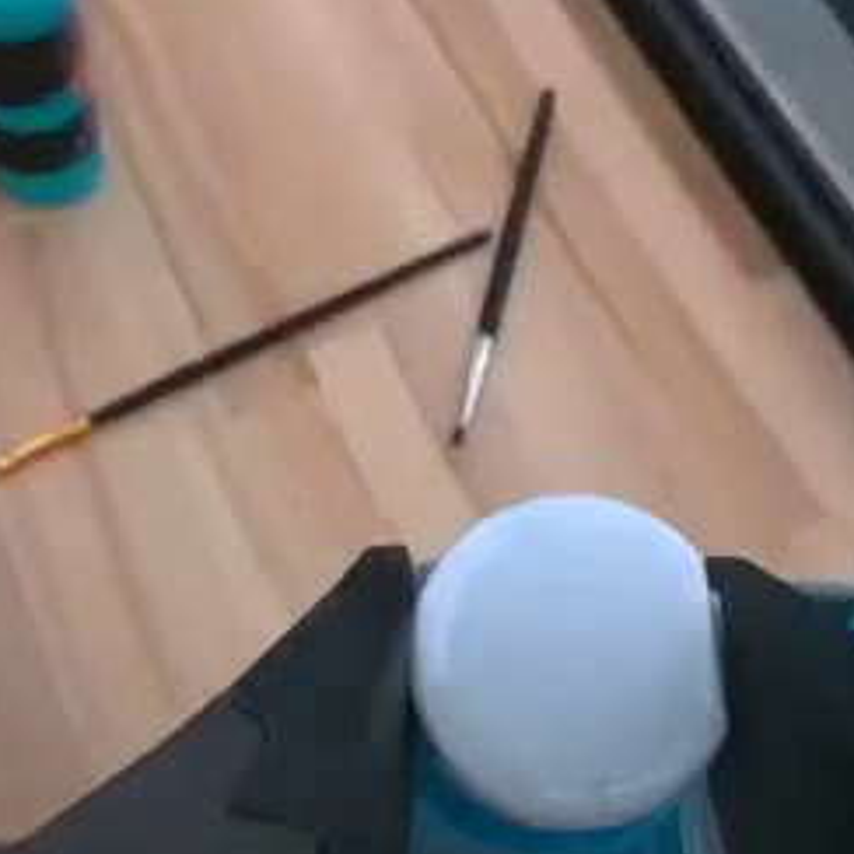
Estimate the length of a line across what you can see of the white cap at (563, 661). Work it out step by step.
Actual span ≈ 2.6 cm
Edges: (546, 500), (582, 827)
Span in the image = √((582 - 546)² + (827 - 500)²) = 329 px
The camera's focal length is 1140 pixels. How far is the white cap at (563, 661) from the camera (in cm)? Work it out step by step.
Distance = focal length × actual span / span in the image = 1140 × 2.6 / 329 = 9.0 cm
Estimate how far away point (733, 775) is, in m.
0.09
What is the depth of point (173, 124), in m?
0.35
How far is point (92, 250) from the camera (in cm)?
32.5
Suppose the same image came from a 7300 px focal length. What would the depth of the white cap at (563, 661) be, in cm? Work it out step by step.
Distance = focal length × actual span / span in the image = 7300 × 2.6 / 329 = 57.7 cm
